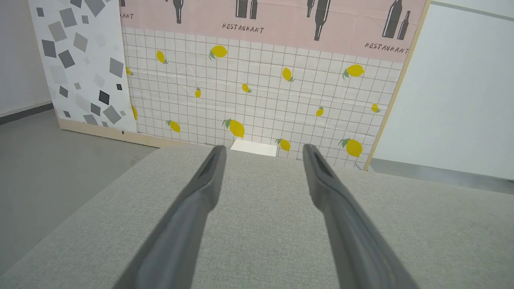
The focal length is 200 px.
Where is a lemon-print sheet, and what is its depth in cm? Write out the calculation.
Pixel: (286, 96)
Edge pixels: (128, 80), (383, 116)
Apparent span = √((383 − 128)² + (116 − 80)²) = 258 px
Actual span ≈ 126.5 cm
Distance = focal length × actual span / apparent span = 200 × 126.5 / 258 = 98.1 cm
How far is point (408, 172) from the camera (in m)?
1.071
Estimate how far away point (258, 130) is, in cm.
100.4
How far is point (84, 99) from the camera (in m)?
1.095
